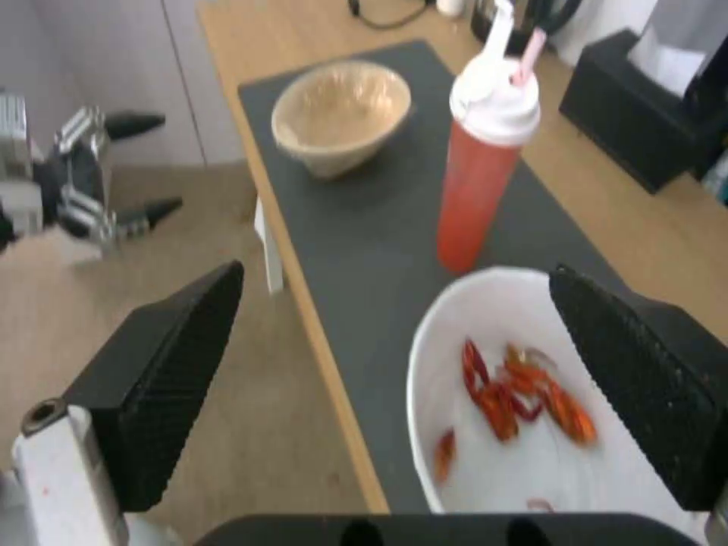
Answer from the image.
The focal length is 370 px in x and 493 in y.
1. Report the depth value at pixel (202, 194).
approximately 158.0 centimeters
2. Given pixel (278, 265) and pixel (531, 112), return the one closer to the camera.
pixel (531, 112)
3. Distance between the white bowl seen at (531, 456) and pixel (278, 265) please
approximately 104.2 centimeters
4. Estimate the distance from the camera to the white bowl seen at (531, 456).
approximately 39.5 centimeters
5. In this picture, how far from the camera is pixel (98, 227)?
approximately 35.5 centimeters
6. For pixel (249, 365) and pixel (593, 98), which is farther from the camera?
pixel (249, 365)
